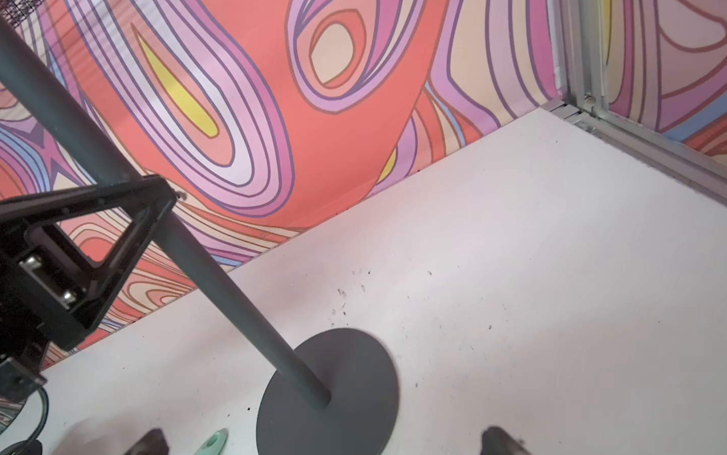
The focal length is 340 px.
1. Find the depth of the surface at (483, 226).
14.9 inches
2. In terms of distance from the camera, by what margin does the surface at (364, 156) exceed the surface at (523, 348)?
10.0 inches
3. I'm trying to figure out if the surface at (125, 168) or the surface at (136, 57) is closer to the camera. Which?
The surface at (125, 168)
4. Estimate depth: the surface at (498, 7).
17.6 inches
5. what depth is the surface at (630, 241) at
11.7 inches
